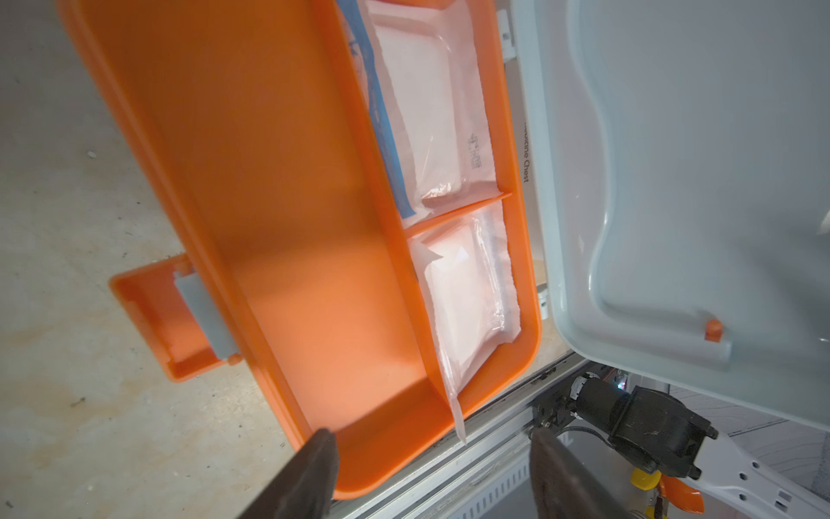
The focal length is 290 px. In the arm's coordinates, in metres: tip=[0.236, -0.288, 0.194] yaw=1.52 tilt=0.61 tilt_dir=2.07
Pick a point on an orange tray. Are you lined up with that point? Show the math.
Orange tray: at (288, 225)
Spot straight below the gripper: (352, 351)
Offset right in the image ≈ -0.028 m
Offset up in the image ≈ 0.065 m
Image right, in the arm's axes = (cos(yaw), sin(yaw)) = (cos(1.52), sin(1.52)) = (0.051, 0.999)
Image up, in the arm's axes = (-sin(yaw), cos(yaw)) = (-0.999, 0.051)
Move = offset right × image right + offset up × image up = -0.028 × (0.051, 0.999) + 0.065 × (-0.999, 0.051) = (-0.066, -0.025) m
Target = tip + move = (0.236, -0.288) + (-0.066, -0.025) = (0.170, -0.313) m
Length of the move = √((-0.066)² + (-0.025)²) = 0.071 m
Lined up (within 0.02 m)? 0.071 ≥ 0.02, so no
